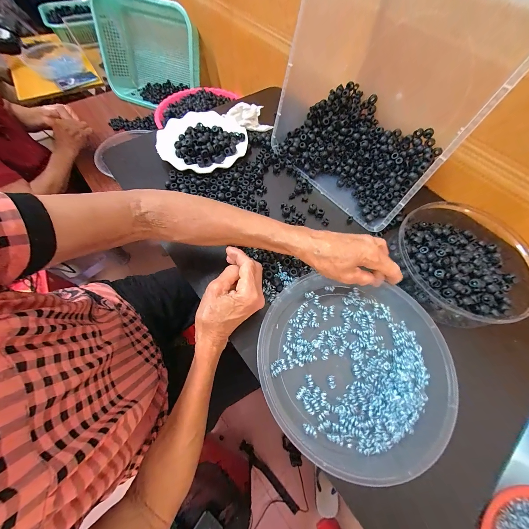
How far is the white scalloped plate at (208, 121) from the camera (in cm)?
47.1
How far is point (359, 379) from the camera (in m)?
0.269
